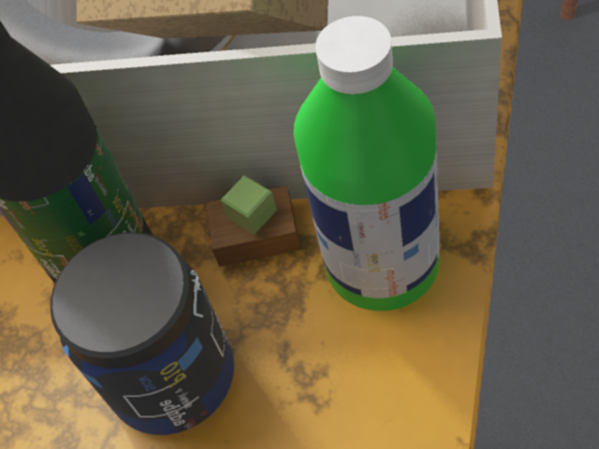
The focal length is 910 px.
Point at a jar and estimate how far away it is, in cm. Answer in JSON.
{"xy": [143, 332], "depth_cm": 39.2}
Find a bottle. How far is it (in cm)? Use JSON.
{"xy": [370, 169], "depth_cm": 38.5}
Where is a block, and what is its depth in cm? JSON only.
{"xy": [258, 244], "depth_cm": 50.3}
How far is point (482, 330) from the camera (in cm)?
47.2
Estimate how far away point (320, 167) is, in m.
0.394
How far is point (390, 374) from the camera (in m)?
0.466
